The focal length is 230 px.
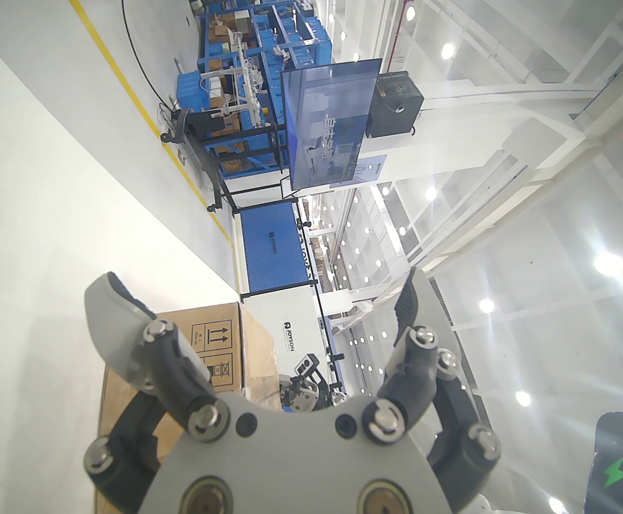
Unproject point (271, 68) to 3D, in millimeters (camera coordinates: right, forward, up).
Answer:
(-365, 3173, 2716)

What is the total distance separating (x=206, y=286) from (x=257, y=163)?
2.802m

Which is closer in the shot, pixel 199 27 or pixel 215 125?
pixel 215 125

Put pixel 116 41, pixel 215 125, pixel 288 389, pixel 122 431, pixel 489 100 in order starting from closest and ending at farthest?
pixel 122 431, pixel 288 389, pixel 116 41, pixel 215 125, pixel 489 100

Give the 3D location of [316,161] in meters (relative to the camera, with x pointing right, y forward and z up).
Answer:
(0.208, 2.625, 1.131)

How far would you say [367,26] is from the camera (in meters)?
3.957

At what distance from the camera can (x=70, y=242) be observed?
24.0 centimetres

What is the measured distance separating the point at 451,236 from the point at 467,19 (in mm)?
3421

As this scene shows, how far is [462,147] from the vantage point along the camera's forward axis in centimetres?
345.0

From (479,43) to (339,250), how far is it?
4646 millimetres

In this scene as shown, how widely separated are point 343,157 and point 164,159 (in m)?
1.849

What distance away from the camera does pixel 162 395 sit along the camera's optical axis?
0.066 m

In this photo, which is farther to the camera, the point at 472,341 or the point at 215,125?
the point at 472,341

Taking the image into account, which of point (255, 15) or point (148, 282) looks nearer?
point (148, 282)

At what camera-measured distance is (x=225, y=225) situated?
128.44 inches

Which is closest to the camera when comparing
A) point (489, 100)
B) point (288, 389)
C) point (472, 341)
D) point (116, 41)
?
point (288, 389)

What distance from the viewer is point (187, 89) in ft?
7.719

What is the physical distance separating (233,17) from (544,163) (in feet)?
18.077

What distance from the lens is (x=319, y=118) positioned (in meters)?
2.143

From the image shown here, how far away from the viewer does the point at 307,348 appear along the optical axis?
9.923ft

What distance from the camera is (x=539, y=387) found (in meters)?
3.373

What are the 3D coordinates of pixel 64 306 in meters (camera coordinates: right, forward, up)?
(-0.235, 0.220, -0.045)

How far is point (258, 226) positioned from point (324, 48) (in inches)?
112.92
